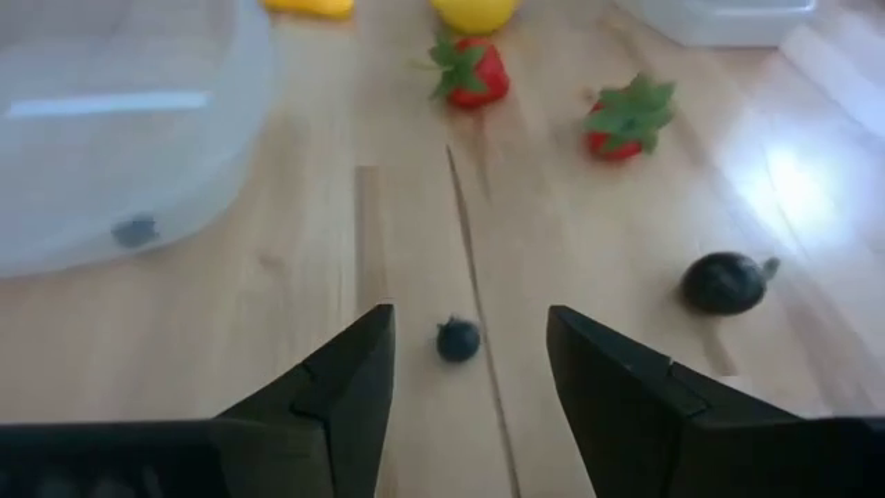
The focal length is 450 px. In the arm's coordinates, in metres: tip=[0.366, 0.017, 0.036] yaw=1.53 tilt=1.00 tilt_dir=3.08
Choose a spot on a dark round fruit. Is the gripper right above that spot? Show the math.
Dark round fruit: pixel (459, 332)
Spot straight below the gripper: (467, 394)
Gap right in the image ≈ -0.003 m
Gap up in the image ≈ 0.016 m
Image right, in the arm's axes = (cos(yaw), sin(yaw)) = (cos(1.53), sin(1.53)) = (0.041, 0.999)
Image up, in the arm's axes = (-sin(yaw), cos(yaw)) = (-0.999, 0.041)
Move = gap right * image right + gap up * image up = -0.003 * (0.041, 0.999) + 0.016 * (-0.999, 0.041) = (-0.016, -0.002) m
New position = tip + move = (0.366, 0.017) + (-0.016, -0.002) = (0.350, 0.015) m
Distance to move = sqrt((-0.016)^2 + (-0.002)^2) = 0.016 m
Lined up (within 0.02 m)? 0.016 < 0.02, so yes
